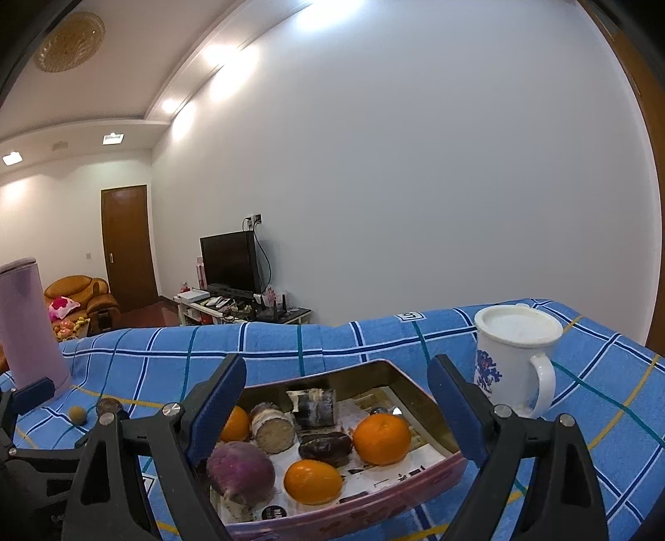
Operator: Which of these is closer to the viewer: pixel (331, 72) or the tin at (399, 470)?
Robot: tin at (399, 470)
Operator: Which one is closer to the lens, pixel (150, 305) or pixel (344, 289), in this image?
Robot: pixel (344, 289)
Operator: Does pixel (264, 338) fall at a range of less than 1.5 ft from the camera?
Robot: yes
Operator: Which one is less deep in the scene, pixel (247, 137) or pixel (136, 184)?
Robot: pixel (247, 137)
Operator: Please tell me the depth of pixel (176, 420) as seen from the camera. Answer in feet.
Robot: 0.2
